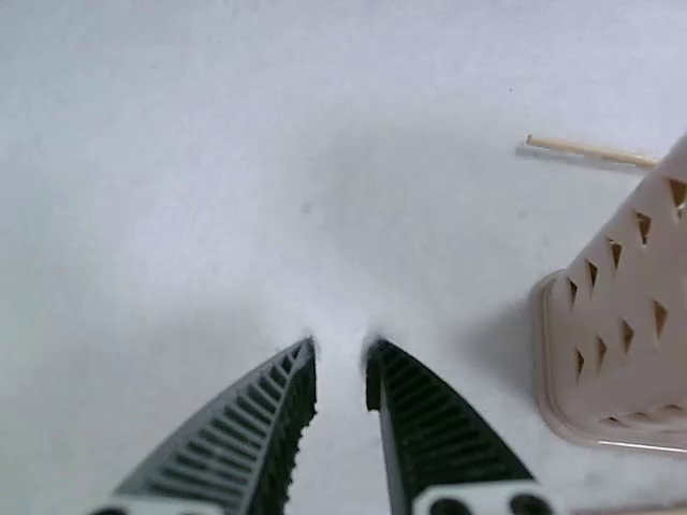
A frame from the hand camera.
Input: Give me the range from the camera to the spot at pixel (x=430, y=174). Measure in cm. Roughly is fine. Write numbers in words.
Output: twenty-three centimetres
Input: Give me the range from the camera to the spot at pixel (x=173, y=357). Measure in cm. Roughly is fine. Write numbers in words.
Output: twenty centimetres
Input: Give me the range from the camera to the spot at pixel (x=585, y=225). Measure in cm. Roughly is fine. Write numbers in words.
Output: twenty-two centimetres
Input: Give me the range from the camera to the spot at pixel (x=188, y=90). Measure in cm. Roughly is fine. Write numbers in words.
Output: twenty-four centimetres
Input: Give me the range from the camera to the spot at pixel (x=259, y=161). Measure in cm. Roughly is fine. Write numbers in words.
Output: twenty-three centimetres
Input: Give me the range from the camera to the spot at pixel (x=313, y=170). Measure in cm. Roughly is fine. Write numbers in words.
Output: twenty-three centimetres
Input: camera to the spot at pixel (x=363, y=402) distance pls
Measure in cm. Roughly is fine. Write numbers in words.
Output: twenty centimetres
